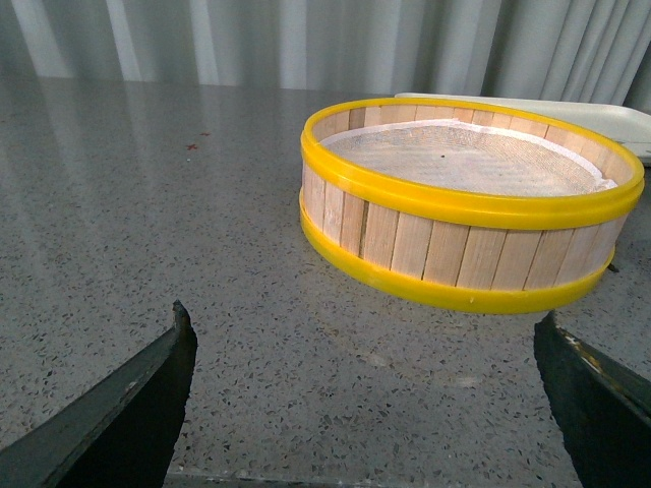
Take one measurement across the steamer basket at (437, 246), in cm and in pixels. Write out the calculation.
Real span ≈ 18.1 cm
Opposite edges: (303, 179), (618, 231)
Span in pixels = √((618 - 303)² + (231 - 179)²) = 319 px
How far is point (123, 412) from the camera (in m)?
0.069
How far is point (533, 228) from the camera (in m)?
0.191
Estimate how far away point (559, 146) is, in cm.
32.6
